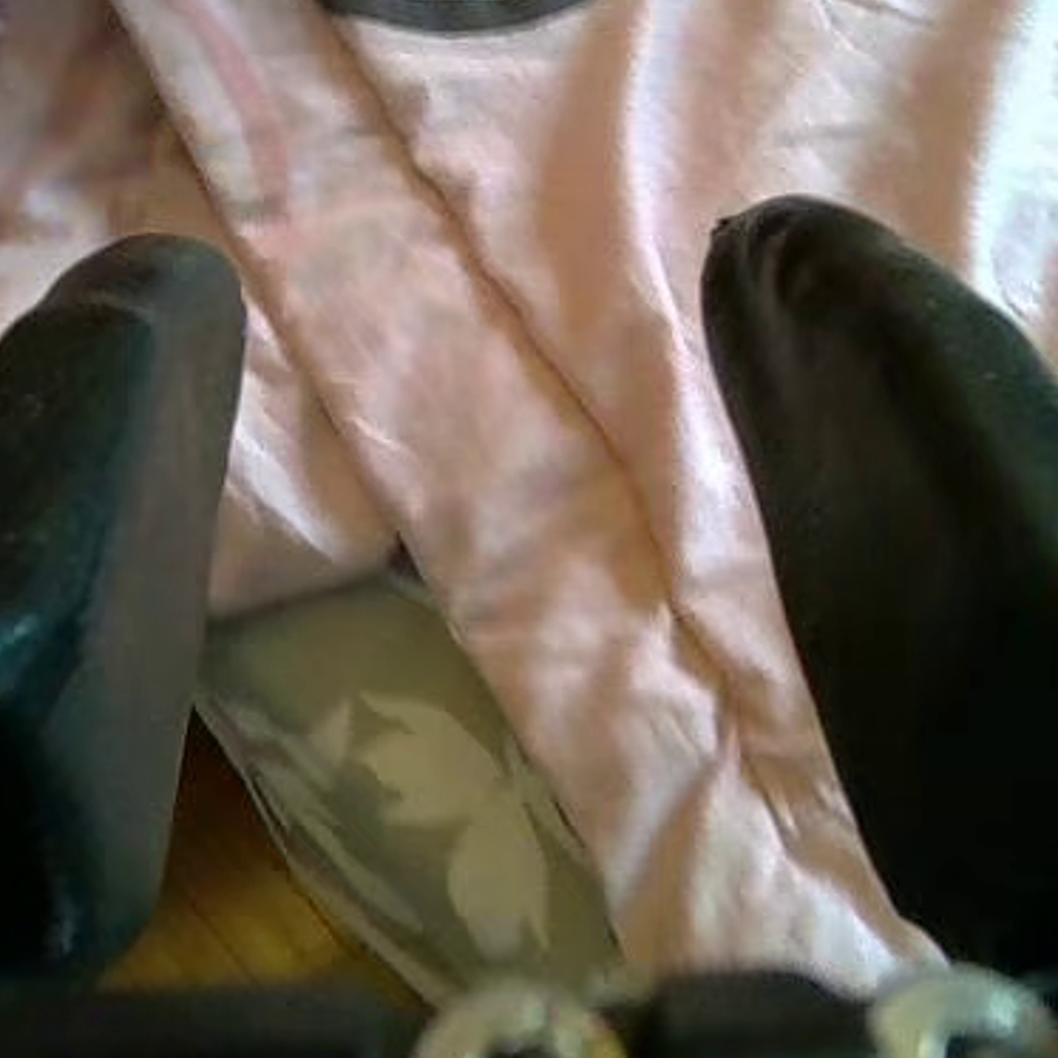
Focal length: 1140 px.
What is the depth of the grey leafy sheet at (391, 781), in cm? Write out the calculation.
Real size ≈ 11.4 cm
Opposite edges: (285, 604), (505, 971)
Apparent size = sqrt((505 - 285)^2 + (971 - 604)^2) = 428 px
Depth = focal length * real size / apparent size = 1140 * 11.4 / 428 = 30.4 cm
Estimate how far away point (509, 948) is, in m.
0.296
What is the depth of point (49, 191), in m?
0.310
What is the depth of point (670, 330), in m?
0.272
